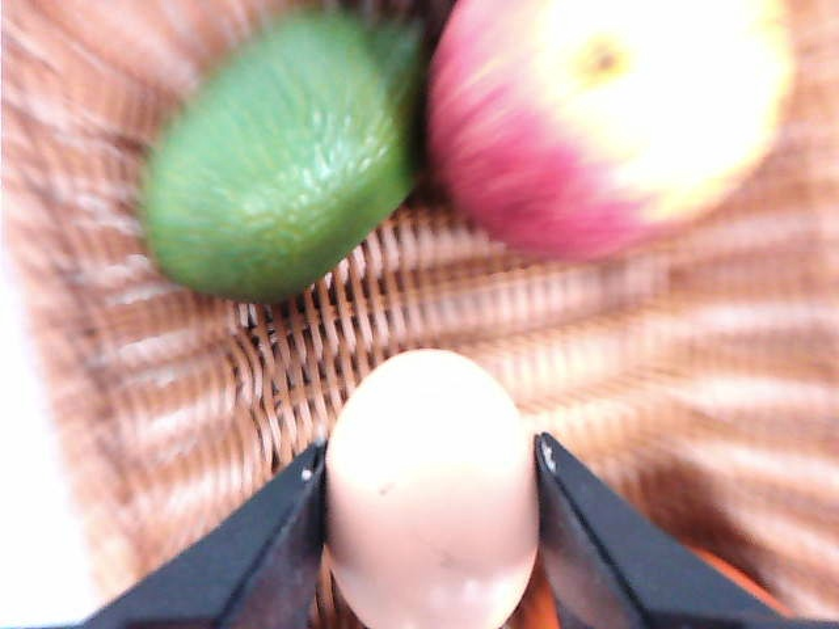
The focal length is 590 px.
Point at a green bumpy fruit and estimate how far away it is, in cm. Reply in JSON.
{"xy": [286, 157], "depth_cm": 13.5}
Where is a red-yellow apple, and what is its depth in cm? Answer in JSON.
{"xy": [593, 123], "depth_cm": 11.6}
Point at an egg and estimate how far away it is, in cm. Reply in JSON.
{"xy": [433, 505], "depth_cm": 9.8}
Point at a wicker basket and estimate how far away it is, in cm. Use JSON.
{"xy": [677, 359], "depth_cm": 18.5}
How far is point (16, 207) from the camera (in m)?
0.138
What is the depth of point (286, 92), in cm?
13.2
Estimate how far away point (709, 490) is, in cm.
18.5
